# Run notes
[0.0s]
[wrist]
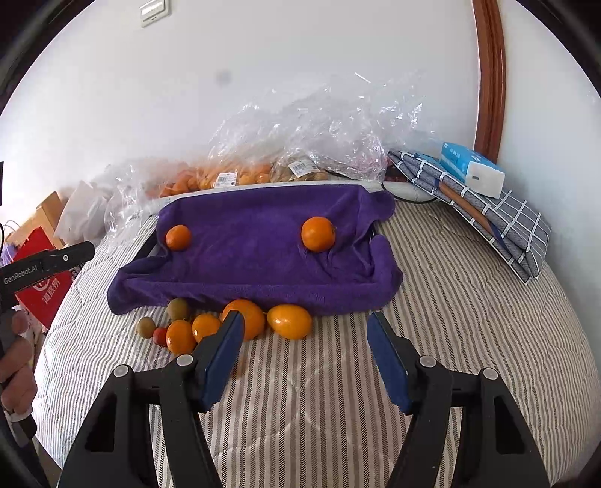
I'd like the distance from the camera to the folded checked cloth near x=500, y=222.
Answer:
22.9 centimeters
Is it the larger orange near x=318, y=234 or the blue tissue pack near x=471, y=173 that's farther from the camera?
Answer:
the blue tissue pack
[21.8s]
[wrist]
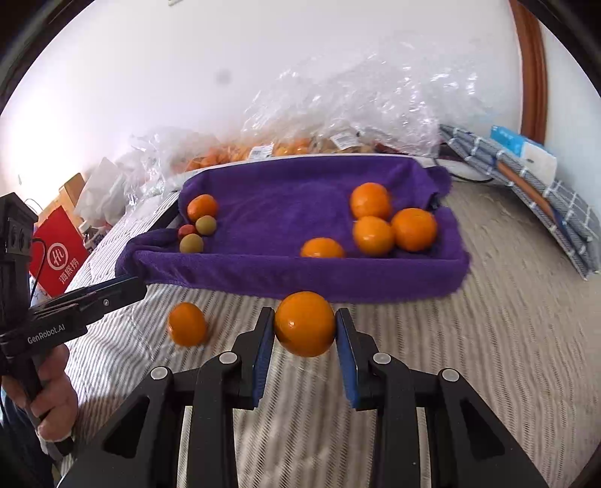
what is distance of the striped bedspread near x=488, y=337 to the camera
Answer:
12.4 centimeters
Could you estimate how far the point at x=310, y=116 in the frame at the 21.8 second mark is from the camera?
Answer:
38.8 centimeters
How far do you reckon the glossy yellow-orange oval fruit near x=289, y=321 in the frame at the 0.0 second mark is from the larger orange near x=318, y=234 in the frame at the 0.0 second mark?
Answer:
11.1 centimeters
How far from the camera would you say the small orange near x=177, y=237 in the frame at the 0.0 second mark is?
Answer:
30.1 centimeters
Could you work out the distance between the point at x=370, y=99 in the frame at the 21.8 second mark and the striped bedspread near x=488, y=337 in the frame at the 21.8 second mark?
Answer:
39.7 centimeters
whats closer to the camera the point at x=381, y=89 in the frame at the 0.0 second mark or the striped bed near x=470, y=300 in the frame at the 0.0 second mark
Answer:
the striped bed near x=470, y=300 in the frame at the 0.0 second mark
